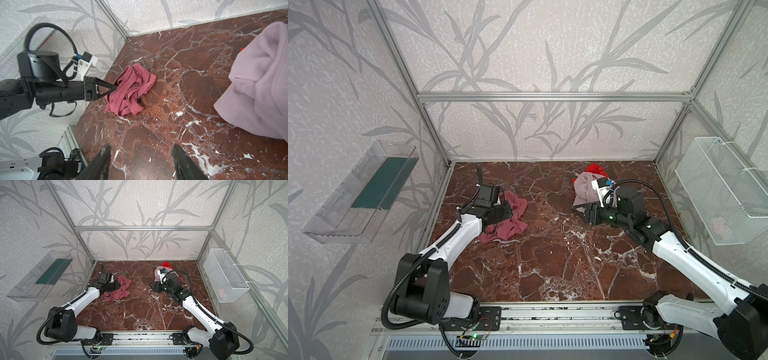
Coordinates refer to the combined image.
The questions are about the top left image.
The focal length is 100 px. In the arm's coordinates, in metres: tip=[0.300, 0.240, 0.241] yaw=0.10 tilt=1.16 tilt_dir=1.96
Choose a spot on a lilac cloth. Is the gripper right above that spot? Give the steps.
Lilac cloth: pixel (257, 85)
Going straight down, the gripper lands at: (189, 159)
Offset right in the image ≈ 0.155 m
Offset up in the image ≈ 0.094 m
Image right, in the arm's axes = (cos(yaw), sin(yaw)) = (cos(0.10), sin(0.10)) = (0.995, 0.100)
Image up, in the arm's axes = (-sin(yaw), cos(yaw)) = (-0.100, 0.995)
Move = offset right × image right + offset up × image up = 0.155 × (0.995, 0.100) + 0.094 × (-0.100, 0.995) = (0.145, 0.109) m
New position = tip + move = (0.300, 0.240) + (0.145, 0.109) = (0.445, 0.349) m
Distance to move = √(0.145² + 0.109²) = 0.181 m
Lined up (within 0.02 m)? 0.181 ≥ 0.02, so no
